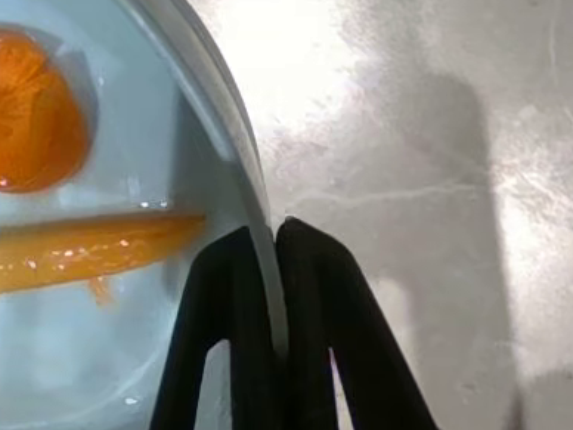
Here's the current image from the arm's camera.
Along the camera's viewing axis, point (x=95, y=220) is 15.1 centimetres out.
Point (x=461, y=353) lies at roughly 59.2 centimetres from the camera.
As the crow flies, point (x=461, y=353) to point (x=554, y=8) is 20.7 centimetres.
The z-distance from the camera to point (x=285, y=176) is 57.2 centimetres.
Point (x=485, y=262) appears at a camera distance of 57.2 centimetres.
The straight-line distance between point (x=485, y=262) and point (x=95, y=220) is 44.7 centimetres.
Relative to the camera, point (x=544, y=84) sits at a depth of 53.6 centimetres.
